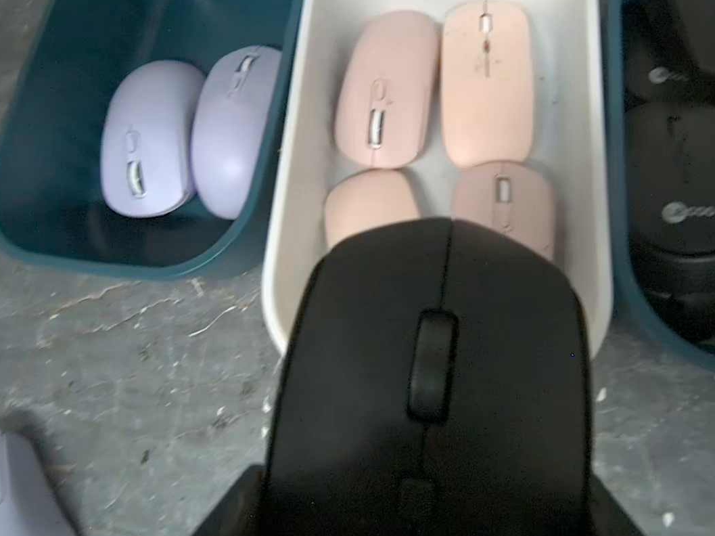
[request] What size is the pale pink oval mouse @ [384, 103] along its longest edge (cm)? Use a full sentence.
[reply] Based on the photo, the length of the pale pink oval mouse @ [384, 103] is estimated at 9.8 centimetres.
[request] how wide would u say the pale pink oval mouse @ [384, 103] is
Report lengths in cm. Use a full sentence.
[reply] Measured across, the pale pink oval mouse @ [384, 103] comes to 5.4 centimetres.
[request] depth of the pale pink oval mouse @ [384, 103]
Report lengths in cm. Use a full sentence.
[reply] Measured from the camera, the pale pink oval mouse @ [384, 103] is 26.9 centimetres away.
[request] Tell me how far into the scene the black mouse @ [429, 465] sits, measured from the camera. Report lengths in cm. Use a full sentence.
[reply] In this image, the depth of the black mouse @ [429, 465] is roughly 7.0 centimetres.
